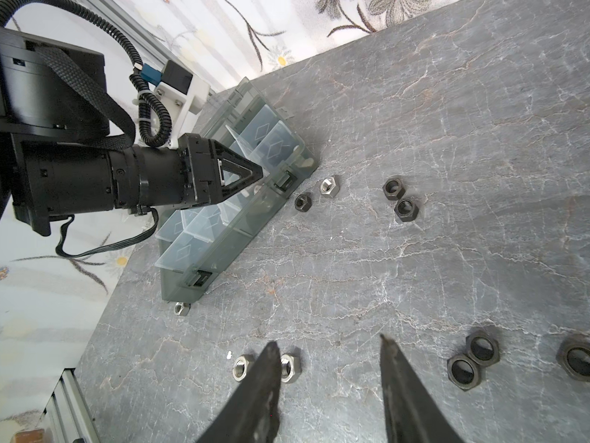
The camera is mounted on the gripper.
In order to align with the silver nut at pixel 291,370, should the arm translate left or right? left
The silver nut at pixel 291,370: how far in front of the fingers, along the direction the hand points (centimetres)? ~9.9 cm
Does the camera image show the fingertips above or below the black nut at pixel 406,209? below
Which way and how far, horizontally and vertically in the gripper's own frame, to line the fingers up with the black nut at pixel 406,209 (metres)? right: 0.084 m, down: 0.027 m
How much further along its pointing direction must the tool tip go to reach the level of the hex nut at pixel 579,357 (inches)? ~1.6 in
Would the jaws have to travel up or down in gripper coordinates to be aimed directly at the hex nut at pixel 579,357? down
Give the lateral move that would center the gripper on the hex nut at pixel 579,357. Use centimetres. right: 16.1 cm
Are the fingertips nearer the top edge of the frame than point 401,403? yes
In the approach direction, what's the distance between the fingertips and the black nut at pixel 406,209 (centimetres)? ~17.1 cm
